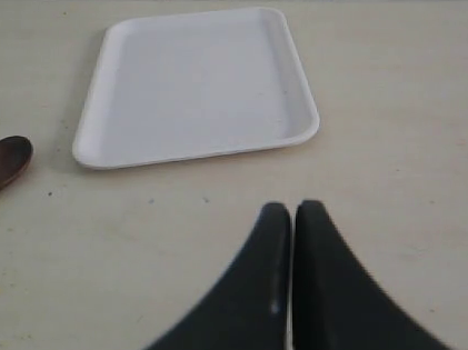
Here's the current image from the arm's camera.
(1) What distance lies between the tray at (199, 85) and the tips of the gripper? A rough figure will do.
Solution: roughly 41 cm
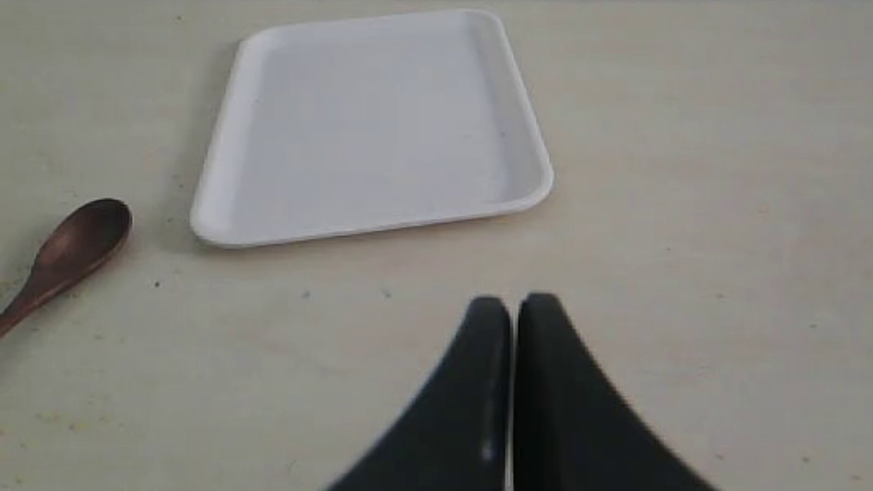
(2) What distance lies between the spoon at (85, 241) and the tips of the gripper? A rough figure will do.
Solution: roughly 37 cm
